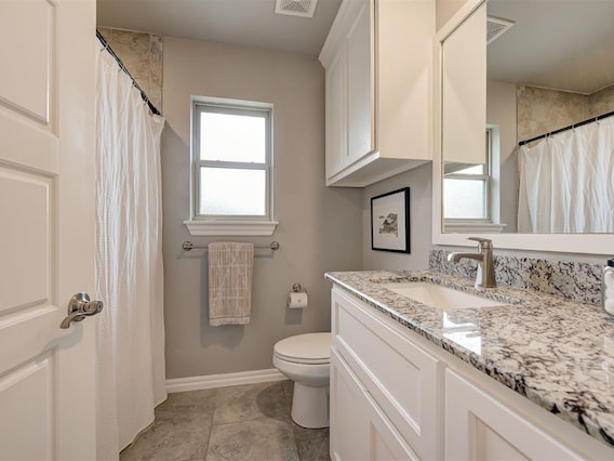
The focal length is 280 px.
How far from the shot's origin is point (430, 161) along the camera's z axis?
1.44 meters

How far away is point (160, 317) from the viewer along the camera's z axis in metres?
1.82

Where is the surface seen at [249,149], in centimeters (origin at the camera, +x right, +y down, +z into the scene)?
(-46, -63, 222)

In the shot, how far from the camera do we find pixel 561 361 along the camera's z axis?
0.45 meters

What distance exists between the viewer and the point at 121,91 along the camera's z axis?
1.36m

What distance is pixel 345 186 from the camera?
2.23m

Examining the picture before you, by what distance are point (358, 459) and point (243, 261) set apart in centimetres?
131

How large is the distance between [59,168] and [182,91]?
1525 mm

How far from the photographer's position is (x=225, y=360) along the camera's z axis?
204 cm

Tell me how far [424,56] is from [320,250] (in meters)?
1.38

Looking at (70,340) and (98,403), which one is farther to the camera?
(98,403)

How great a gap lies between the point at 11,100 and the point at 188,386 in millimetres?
1950

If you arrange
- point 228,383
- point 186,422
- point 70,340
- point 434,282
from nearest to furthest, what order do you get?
point 70,340 → point 434,282 → point 186,422 → point 228,383

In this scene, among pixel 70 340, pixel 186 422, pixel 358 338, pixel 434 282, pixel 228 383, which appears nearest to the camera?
pixel 70 340

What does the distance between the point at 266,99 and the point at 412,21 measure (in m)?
1.10

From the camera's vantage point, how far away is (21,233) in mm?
600

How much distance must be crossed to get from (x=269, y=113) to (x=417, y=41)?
1.18m

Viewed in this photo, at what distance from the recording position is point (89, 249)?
81 centimetres

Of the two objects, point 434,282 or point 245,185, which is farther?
point 245,185

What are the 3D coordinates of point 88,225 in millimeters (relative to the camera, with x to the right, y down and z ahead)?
(-637, -14, 811)

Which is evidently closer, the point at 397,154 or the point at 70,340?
the point at 70,340

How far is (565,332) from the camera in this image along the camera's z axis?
1.89 ft

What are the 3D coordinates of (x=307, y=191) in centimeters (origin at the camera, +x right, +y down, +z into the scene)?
(0, -30, 218)
